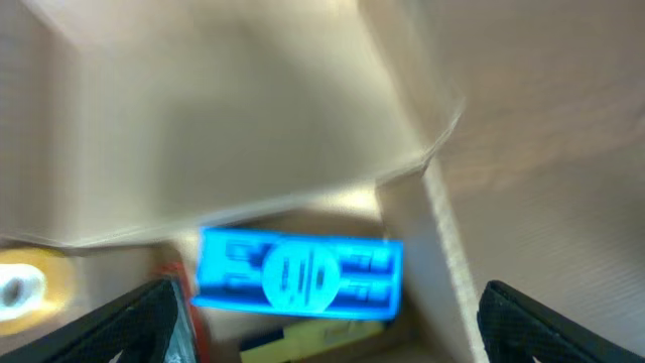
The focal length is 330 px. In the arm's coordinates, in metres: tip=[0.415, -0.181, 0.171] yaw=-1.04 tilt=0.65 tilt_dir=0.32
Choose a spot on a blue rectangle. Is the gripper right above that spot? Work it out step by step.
Blue rectangle: at (296, 274)
Going straight down, the gripper lands at: (292, 264)
Offset right in the picture ≈ 0.003 m
Offset up in the picture ≈ -0.006 m
Picture right, in the arm's axes = (cos(yaw), sin(yaw)) = (cos(-1.04), sin(-1.04)) = (0.506, -0.862)
Picture up, in the arm's axes = (-sin(yaw), cos(yaw)) = (0.862, 0.506)
Move = offset right * picture right + offset up * picture up = 0.003 * (0.506, -0.862) + (-0.006) * (0.862, 0.506) = (-0.004, -0.006) m
New position = tip + move = (0.415, -0.181) + (-0.004, -0.006) = (0.411, -0.187) m
Distance to move = sqrt((-0.004)^2 + (-0.006)^2) = 0.007 m
Lined up (within 0.02 m)? 0.007 < 0.02, so yes
